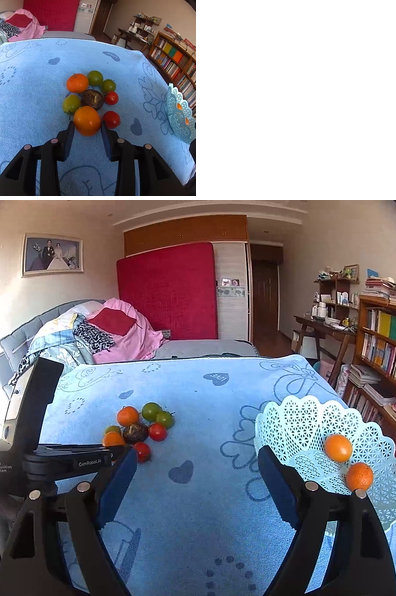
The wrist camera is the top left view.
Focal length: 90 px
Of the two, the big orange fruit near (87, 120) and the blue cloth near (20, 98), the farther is the blue cloth.
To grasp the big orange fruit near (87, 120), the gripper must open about 0.035 m.
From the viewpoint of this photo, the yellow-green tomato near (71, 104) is 0.134 m away.
